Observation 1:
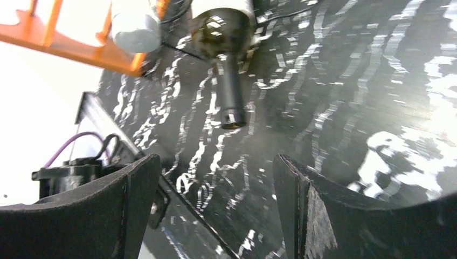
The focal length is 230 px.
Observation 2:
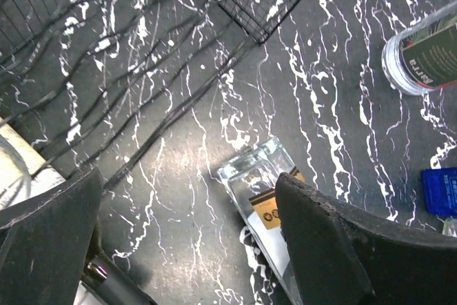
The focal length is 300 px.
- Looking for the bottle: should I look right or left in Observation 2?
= right
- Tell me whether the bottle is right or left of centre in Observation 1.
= left
